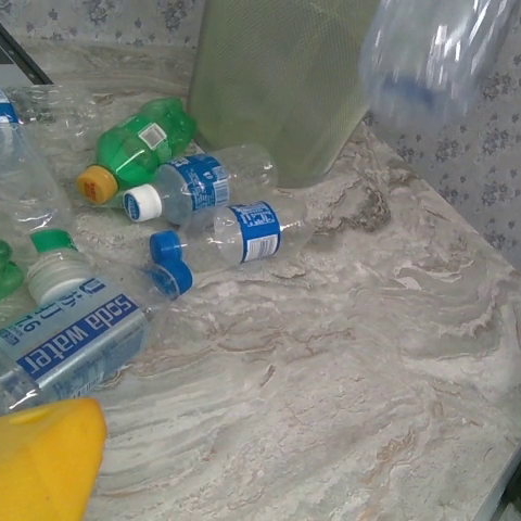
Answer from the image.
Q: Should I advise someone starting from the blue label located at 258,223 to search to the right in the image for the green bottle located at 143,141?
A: No.
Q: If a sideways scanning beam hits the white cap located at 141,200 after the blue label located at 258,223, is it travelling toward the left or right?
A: Left.
